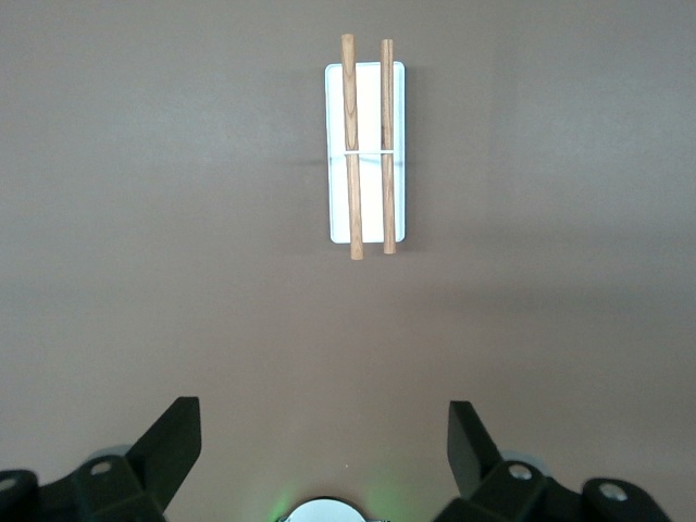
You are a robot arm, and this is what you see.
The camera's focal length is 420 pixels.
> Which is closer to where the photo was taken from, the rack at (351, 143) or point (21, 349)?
rack at (351, 143)
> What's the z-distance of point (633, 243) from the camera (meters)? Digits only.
0.596
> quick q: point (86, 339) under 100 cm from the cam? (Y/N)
Y
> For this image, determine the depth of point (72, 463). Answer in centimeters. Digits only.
70.2
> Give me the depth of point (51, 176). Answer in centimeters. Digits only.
60.3
